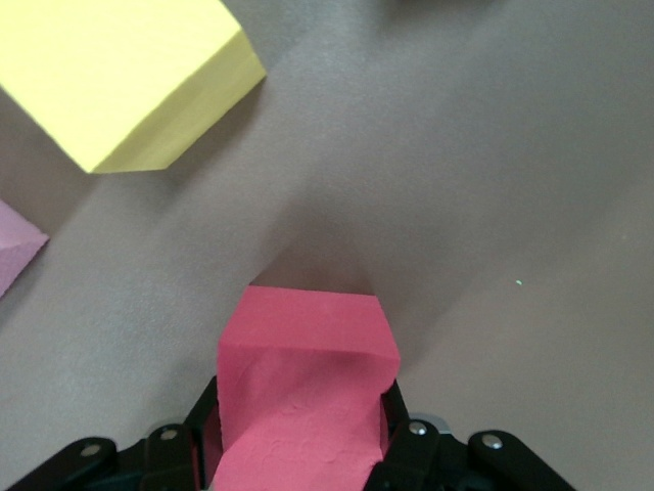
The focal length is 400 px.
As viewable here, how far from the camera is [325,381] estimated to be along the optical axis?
131 millimetres

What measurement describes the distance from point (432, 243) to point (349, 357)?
7.7 cm

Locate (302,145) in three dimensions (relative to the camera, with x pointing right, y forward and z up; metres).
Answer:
(-0.011, 0.171, 0.044)

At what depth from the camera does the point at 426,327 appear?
19.1 centimetres

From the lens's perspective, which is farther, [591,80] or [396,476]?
[591,80]

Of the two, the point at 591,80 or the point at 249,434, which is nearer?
the point at 249,434

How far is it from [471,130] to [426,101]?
0.02 metres

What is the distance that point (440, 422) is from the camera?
201 millimetres

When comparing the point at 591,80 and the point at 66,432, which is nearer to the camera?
the point at 591,80

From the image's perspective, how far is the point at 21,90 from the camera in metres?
0.10

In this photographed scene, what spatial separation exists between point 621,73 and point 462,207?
0.09 metres

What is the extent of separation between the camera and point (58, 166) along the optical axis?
6.64 inches

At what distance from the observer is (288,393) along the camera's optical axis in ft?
0.43

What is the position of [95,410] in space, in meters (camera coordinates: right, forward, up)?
(-0.115, 0.193, -0.080)

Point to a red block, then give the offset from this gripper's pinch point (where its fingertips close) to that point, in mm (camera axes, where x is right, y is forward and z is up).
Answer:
(308, 380), offset (4, -34, 16)

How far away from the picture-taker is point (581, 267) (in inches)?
7.41

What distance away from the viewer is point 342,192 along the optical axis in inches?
6.91

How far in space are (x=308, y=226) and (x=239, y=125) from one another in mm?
52
